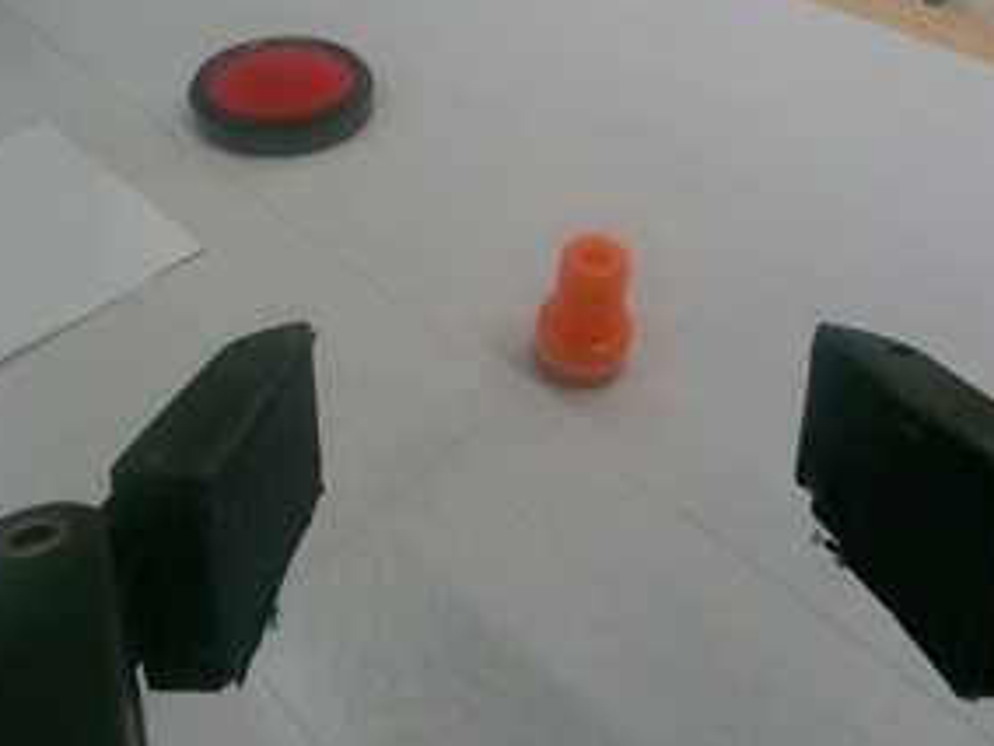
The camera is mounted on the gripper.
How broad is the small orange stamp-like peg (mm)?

25 mm

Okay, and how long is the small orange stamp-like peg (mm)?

41 mm

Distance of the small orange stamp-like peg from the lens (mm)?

195 mm

